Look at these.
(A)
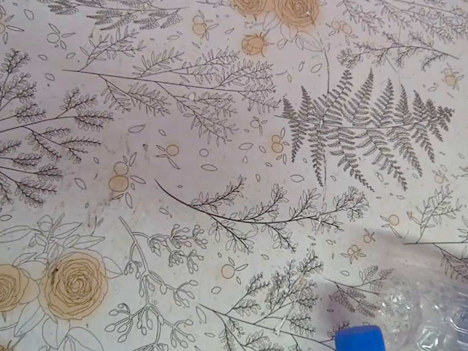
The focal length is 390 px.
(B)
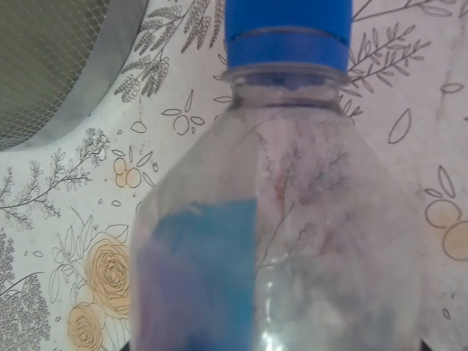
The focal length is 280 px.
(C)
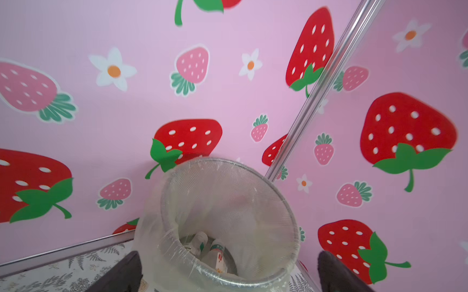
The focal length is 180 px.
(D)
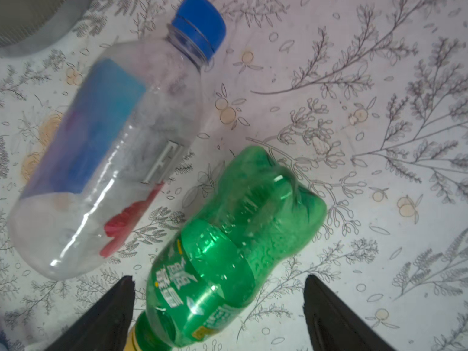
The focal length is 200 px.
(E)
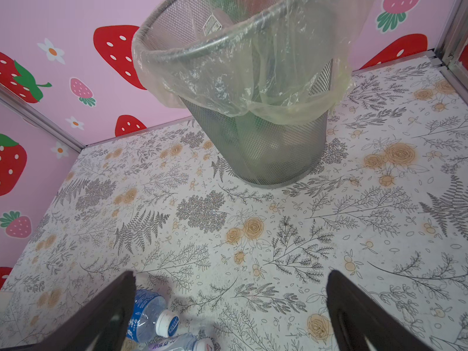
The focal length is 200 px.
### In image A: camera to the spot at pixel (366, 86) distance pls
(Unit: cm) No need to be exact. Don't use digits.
thirty-one centimetres

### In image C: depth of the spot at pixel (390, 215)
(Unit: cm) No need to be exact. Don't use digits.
forty-six centimetres

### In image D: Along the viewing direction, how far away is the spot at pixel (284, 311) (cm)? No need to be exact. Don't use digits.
seventeen centimetres

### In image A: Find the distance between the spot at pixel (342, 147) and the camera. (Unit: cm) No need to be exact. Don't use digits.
thirty centimetres

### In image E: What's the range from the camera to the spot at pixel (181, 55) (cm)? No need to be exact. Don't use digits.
seventeen centimetres

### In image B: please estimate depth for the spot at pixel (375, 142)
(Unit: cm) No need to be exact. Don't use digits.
nine centimetres

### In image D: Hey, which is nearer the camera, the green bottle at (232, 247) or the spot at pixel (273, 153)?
the green bottle at (232, 247)

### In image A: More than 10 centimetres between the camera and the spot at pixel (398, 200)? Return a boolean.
true

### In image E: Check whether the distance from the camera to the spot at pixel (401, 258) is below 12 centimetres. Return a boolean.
false

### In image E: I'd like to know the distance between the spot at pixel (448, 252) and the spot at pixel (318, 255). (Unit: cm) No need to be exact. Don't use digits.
sixteen centimetres

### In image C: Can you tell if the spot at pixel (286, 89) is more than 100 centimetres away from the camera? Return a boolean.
false

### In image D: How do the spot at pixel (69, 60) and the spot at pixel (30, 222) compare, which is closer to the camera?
the spot at pixel (30, 222)

